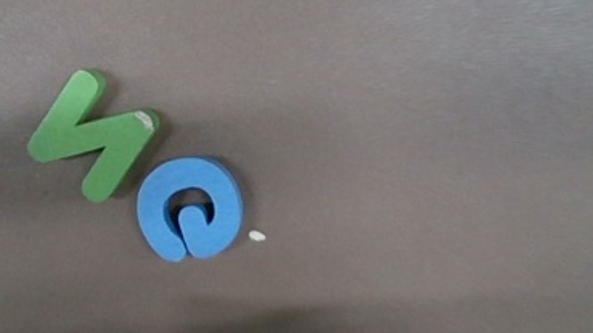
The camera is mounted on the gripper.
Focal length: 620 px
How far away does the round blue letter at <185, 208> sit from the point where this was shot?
Around 187 millimetres.
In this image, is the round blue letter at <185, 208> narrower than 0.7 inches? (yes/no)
no
